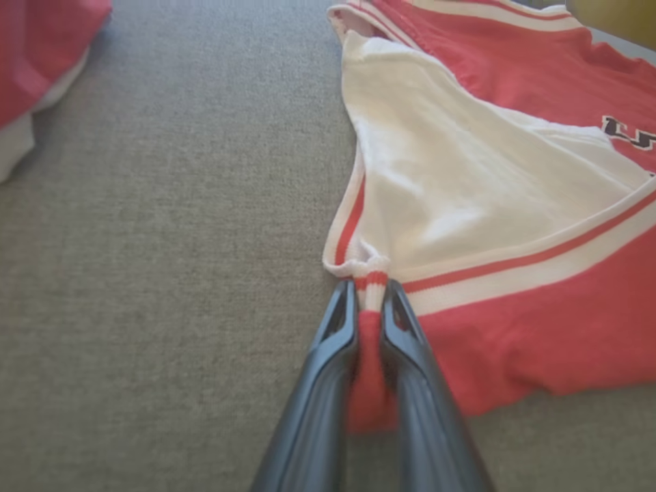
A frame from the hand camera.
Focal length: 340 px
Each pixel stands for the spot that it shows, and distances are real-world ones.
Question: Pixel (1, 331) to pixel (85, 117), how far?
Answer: 74 mm

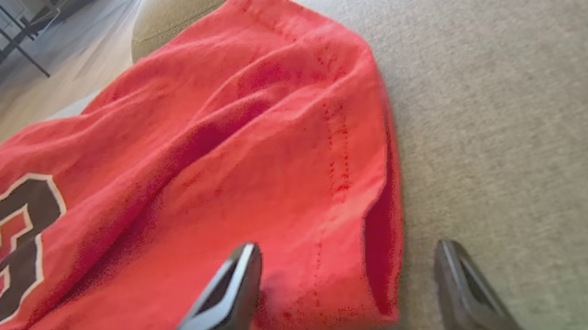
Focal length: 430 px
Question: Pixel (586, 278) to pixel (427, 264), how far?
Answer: 34 mm

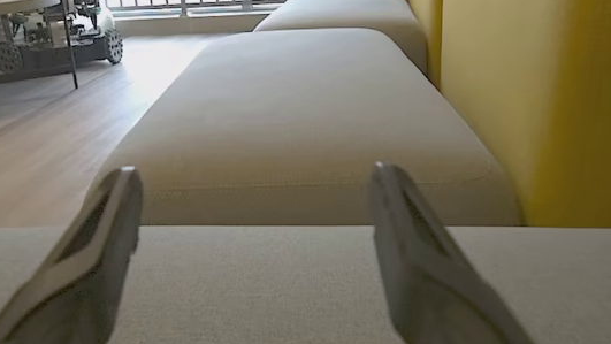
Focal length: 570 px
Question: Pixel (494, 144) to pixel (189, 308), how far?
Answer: 664 mm

